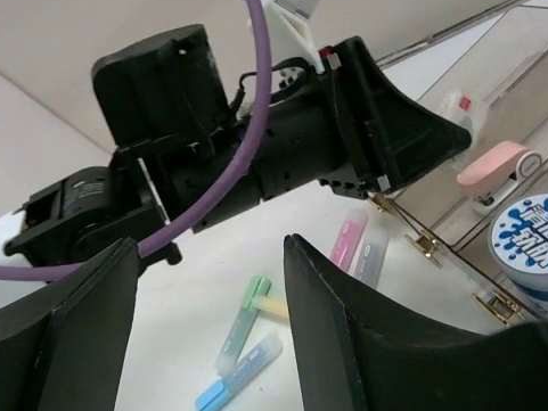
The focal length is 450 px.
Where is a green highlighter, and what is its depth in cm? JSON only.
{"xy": [259, 286], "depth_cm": 52.5}
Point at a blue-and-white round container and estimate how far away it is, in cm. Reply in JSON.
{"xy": [539, 233], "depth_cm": 27.4}
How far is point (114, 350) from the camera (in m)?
0.114
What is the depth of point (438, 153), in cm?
28.8
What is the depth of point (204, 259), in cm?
66.5
